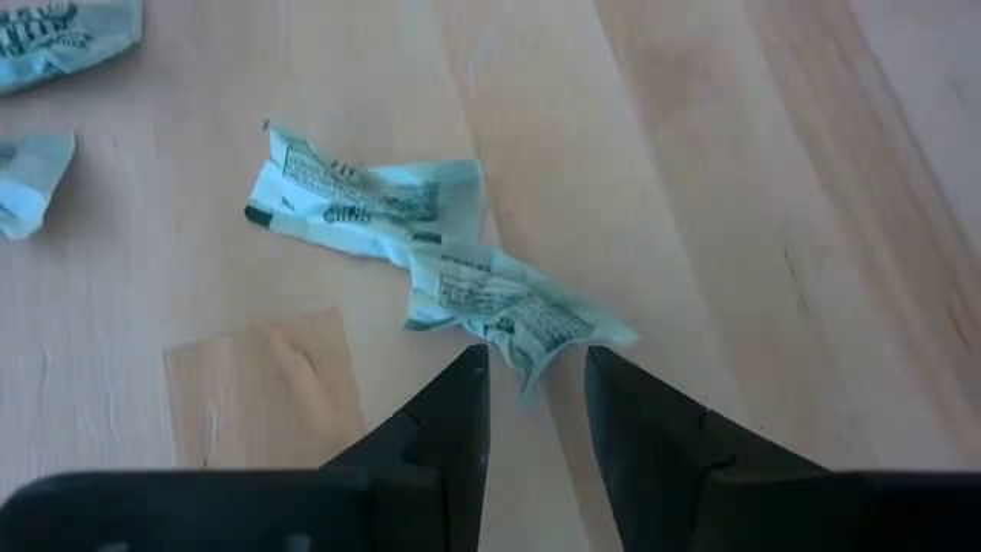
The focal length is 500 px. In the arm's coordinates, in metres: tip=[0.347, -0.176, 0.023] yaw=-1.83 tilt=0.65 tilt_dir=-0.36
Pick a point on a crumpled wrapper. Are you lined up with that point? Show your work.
Crumpled wrapper: at (506, 307)
Where the gripper would land, going straight down: (539, 368)
Gap right in the image ≈ -0.007 m
Gap up in the image ≈ 0.014 m
Image right, in the arm's axes = (cos(yaw), sin(yaw)) = (cos(-1.83), sin(-1.83)) = (-0.256, -0.967)
Image up, in the arm's axes = (-sin(yaw), cos(yaw)) = (0.967, -0.256)
Move = gap right * image right + gap up * image up = -0.007 * (-0.256, -0.967) + 0.014 * (0.967, -0.256) = (0.015, 0.003) m
Goal = tip + move = (0.347, -0.176) + (0.015, 0.003) = (0.362, -0.173) m
Length of the move = sqrt(0.015^2 + 0.003^2) = 0.015 m
Lined up (within 0.02 m)? 0.015 < 0.02, so yes
